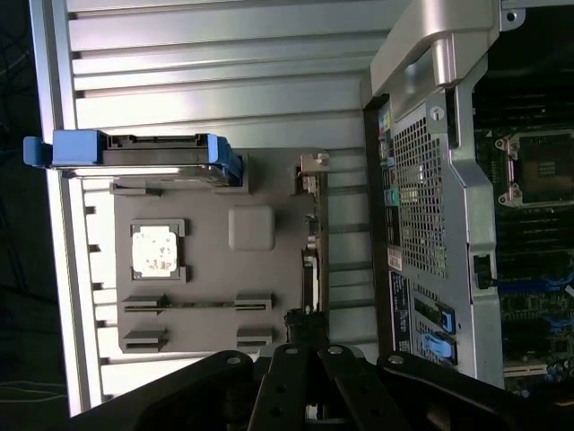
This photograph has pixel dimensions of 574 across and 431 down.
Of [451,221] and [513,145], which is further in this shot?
[513,145]

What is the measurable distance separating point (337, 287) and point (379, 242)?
0.213ft

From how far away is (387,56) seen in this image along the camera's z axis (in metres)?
0.267

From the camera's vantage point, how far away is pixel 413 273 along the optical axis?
29.1 cm

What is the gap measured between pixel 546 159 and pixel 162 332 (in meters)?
0.422

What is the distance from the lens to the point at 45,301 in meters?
1.192

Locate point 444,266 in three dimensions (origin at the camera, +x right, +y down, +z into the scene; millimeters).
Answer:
(105, 31, 232)

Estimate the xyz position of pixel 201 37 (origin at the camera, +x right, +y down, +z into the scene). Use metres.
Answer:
(-0.087, -0.188, 0.362)

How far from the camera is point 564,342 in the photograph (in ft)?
1.166

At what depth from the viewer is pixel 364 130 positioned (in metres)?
0.352

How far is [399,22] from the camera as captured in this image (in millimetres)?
235

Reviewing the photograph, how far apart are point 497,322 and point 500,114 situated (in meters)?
0.236

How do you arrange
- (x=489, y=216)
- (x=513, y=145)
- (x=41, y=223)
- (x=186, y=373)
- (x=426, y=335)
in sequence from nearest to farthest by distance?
(x=186, y=373)
(x=489, y=216)
(x=426, y=335)
(x=513, y=145)
(x=41, y=223)

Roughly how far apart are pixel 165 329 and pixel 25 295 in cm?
111.2

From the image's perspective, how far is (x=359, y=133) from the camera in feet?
1.199

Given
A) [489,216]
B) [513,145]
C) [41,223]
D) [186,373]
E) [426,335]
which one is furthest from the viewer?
[41,223]

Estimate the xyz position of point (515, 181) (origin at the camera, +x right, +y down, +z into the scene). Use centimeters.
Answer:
(22.8, -3.8, 34.8)

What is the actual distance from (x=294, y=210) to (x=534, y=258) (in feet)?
0.805

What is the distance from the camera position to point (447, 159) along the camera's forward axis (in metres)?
0.218

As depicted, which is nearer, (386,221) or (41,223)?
(386,221)

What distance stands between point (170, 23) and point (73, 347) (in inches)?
13.91

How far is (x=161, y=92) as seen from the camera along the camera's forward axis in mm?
364

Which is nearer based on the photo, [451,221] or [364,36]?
[451,221]
